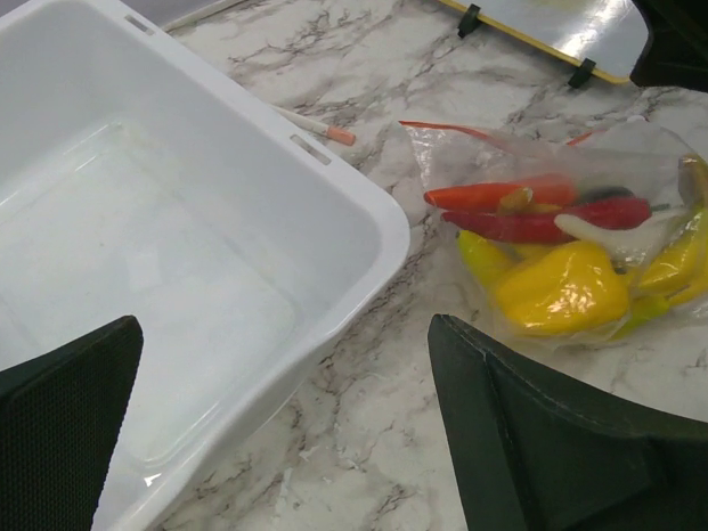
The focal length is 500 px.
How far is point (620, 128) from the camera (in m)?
0.52
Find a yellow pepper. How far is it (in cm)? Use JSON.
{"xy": [561, 294], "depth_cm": 34.0}
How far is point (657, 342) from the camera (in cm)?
42.9
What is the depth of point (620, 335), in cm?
42.9
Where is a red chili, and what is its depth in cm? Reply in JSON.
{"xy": [477, 197], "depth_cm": 43.4}
